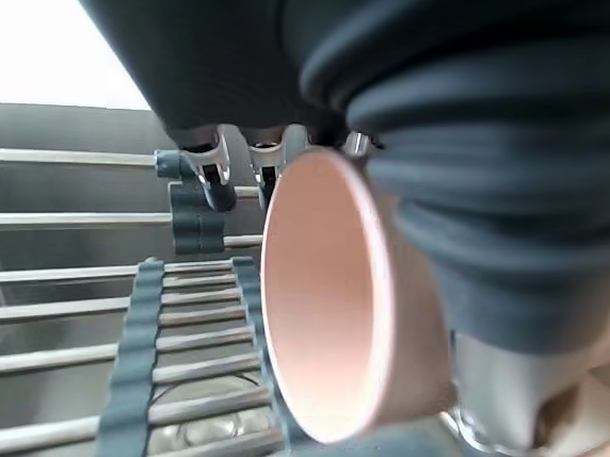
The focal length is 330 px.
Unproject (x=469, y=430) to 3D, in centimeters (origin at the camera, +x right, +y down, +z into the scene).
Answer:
(3.3, 4.1, 6.4)

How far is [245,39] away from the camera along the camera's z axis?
0.239 feet

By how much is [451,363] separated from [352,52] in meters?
0.063

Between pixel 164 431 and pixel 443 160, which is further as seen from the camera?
pixel 164 431

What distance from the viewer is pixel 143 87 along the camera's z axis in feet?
0.287

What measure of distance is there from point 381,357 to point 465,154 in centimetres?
4.2

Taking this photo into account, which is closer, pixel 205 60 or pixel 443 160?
pixel 443 160

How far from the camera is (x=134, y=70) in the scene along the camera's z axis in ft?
0.270

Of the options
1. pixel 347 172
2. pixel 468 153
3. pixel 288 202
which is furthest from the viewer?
pixel 288 202

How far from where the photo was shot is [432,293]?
0.068 metres

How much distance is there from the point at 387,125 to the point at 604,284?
0.143ft

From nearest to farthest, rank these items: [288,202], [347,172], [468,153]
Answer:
[468,153] < [347,172] < [288,202]

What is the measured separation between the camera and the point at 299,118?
10.7cm

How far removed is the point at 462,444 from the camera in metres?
0.067

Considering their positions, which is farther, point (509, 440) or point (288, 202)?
point (288, 202)

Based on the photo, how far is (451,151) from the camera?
5.3 centimetres

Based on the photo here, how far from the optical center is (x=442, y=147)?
0.055 meters

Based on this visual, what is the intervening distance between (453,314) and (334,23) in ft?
0.179

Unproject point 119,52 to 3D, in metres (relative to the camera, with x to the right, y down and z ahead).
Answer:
(-0.040, -0.038, 0.077)

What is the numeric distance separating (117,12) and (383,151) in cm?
5.7

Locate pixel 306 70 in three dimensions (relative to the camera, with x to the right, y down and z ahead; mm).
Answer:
(0, -32, 69)

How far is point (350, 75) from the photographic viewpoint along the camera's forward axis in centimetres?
6.2

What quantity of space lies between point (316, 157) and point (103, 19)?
57mm
